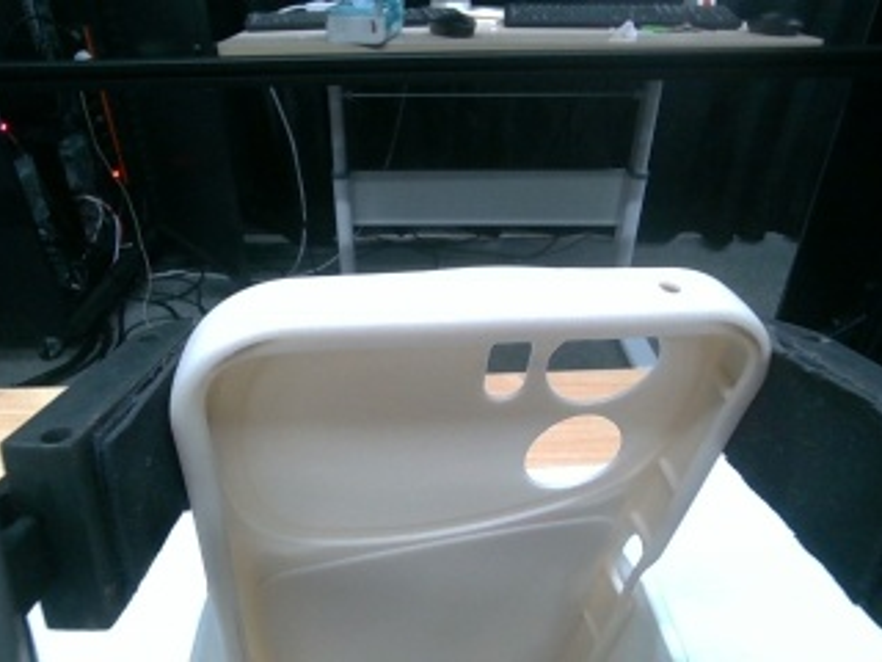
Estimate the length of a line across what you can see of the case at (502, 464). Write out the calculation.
True size ≈ 7.9 cm
Edge pixels: (183, 464), (712, 464)
Size in pixels = 712 − 183 = 529 px
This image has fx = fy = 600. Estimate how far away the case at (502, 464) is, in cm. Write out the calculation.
Distance from the camera = focal length × true size / size in pixels = 600 × 7.9 / 529 = 9.0 cm
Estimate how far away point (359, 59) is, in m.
0.872
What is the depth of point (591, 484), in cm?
10.8
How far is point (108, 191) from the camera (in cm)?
178.9
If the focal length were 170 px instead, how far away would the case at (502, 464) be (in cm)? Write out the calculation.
Distance from the camera = focal length × true size / size in pixels = 170 × 7.9 / 529 = 2.5 cm
